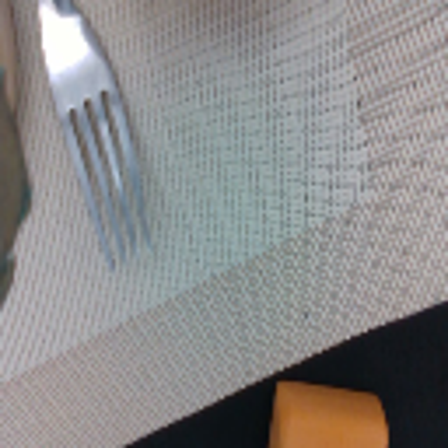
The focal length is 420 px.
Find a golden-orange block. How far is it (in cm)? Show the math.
Location: (327, 418)
Edges: (274, 414), (383, 414)
Span in the image = 383 - 274 = 109 px
Real span: about 4.5 cm
Distance = focal length * real span / span in the image = 420 * 4.5 / 109 = 17.3 cm
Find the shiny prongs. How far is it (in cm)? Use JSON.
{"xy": [96, 148], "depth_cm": 18.6}
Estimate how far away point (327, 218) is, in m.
0.181
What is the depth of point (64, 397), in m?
0.204
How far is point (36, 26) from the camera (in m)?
0.178
